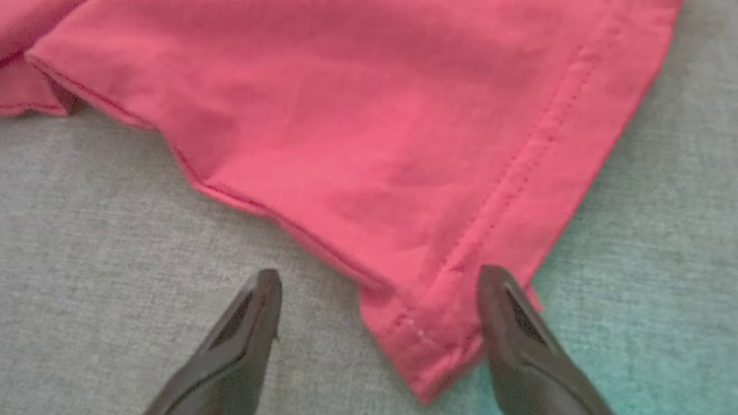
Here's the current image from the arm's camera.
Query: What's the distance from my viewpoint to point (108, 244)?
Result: ~5.0 in.
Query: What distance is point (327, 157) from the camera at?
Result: ~4.8 in.
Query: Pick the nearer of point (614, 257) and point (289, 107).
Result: Point (614, 257).
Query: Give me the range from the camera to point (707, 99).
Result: ~5.0 in.
